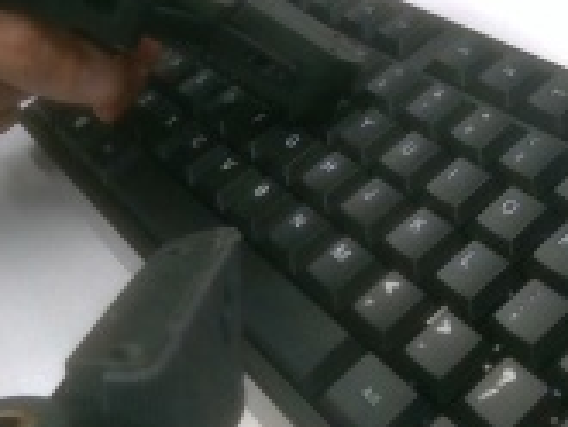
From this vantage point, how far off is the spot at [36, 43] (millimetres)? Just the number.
219
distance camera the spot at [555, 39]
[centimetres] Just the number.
26
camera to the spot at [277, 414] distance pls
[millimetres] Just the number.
190
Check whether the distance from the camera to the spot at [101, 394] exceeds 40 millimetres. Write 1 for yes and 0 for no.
1
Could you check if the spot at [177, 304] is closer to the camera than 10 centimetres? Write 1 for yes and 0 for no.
1
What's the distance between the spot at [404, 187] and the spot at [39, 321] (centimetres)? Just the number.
12
